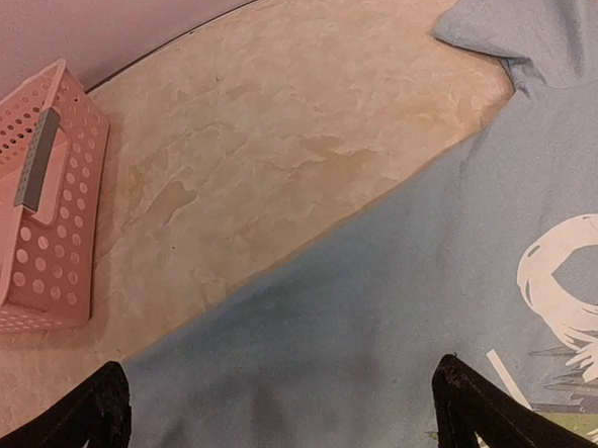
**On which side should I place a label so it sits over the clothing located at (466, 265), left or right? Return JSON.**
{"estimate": "right"}

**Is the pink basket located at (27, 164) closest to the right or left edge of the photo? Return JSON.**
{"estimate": "left"}

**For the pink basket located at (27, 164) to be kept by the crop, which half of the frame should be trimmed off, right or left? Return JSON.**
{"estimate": "right"}

